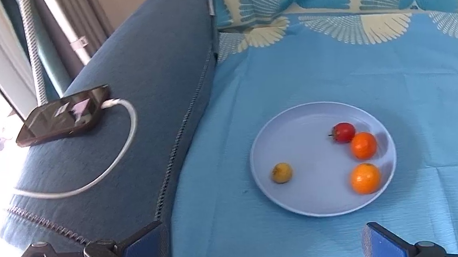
Does a tool sliding straight from the red fruit seen at x=343, y=132 to the phone move toward the image's left edge?
=> yes
Would a sleeve tailored to the orange seen at x=365, y=176 be too loose on the plate seen at x=296, y=137?
=> no
If the photo were cut along a vertical line running between the phone and the orange seen at x=365, y=176, which piece would hold the phone, the right or left one?
=> left
In image coordinates where y increases downward, which object has the bigger y value: the orange seen at x=365, y=176 or the phone?
=> the orange
Claim one: the orange seen at x=365, y=176 is longer than the plate seen at x=296, y=137. Claim two: the orange seen at x=365, y=176 is shorter than the plate seen at x=296, y=137. Which one can be accepted, claim one or claim two?
=> claim two
